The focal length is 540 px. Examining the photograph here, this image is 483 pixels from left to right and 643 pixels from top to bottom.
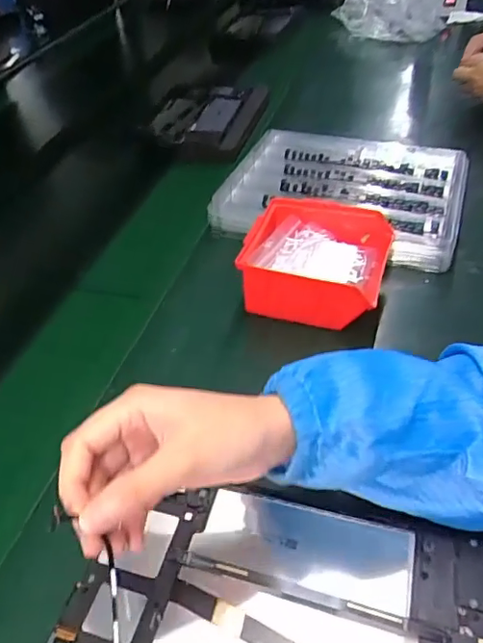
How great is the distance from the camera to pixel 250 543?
1.386ft

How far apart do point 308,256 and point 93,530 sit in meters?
0.359

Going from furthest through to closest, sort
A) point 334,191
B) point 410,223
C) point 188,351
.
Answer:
1. point 334,191
2. point 410,223
3. point 188,351

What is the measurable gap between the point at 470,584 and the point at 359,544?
101mm

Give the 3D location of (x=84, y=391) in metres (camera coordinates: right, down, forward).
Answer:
(-0.143, 0.064, 0.493)

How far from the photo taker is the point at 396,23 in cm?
117.5

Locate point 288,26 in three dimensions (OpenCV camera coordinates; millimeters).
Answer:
(106, -672, 1226)

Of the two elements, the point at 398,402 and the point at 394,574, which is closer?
the point at 398,402

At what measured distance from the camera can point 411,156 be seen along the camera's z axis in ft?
2.364

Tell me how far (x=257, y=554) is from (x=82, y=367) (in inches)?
9.25

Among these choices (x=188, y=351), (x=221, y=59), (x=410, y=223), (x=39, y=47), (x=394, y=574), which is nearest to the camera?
(x=394, y=574)

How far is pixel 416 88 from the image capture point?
942 millimetres

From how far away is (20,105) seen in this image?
48.59 inches

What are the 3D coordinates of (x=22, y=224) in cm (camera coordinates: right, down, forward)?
(-41.8, -18.5, 102.7)

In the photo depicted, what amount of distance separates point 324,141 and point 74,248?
1.919 ft

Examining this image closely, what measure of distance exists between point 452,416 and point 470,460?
2.9 cm

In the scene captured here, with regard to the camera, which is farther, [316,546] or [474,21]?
[474,21]

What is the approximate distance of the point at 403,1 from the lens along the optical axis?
1163 millimetres

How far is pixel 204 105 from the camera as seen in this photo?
915mm

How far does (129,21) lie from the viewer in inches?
56.04

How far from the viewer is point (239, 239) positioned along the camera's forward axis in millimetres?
654

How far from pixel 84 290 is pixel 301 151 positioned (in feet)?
1.143

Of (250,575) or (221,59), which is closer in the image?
(250,575)
